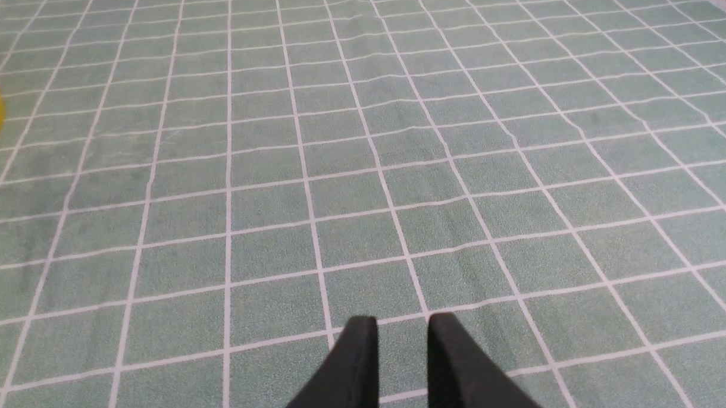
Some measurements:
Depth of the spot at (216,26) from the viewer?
About 527 mm.

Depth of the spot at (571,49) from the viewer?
About 469 mm.

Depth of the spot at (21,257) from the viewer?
About 306 mm.

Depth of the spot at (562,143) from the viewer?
About 367 mm.

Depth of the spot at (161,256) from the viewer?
About 301 mm.

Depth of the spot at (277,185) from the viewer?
About 345 mm.

